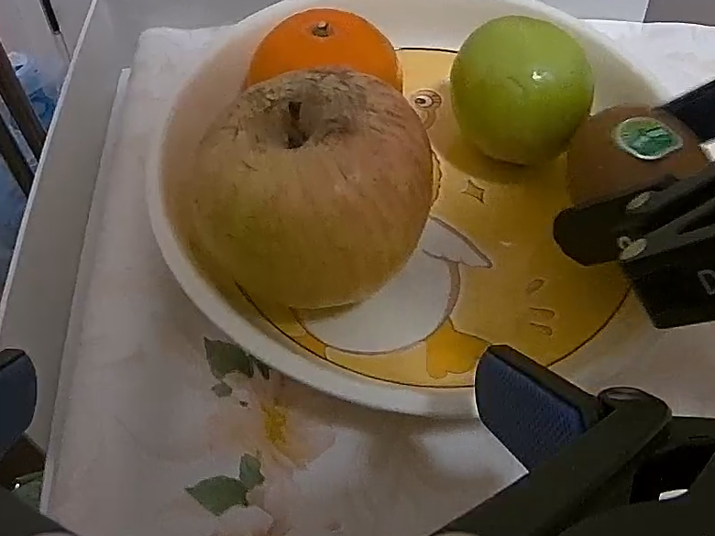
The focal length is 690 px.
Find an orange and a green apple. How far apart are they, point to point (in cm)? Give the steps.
Orange: at (313, 38), depth ≈ 24.0 cm
Green apple: at (522, 79), depth ≈ 21.8 cm
Offset in the image plane ≈ 7.2 cm
Depth offset = 24.0 - 21.8 = 2.2 cm
Distance = √(offset in the image plane² + depth offset²) = √(7.2² + 2.2²) = 7.5 cm
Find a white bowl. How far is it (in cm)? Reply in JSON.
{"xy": [420, 13], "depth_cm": 29.0}
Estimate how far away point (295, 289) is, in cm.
18.7
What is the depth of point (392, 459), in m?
0.188
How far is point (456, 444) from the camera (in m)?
0.189
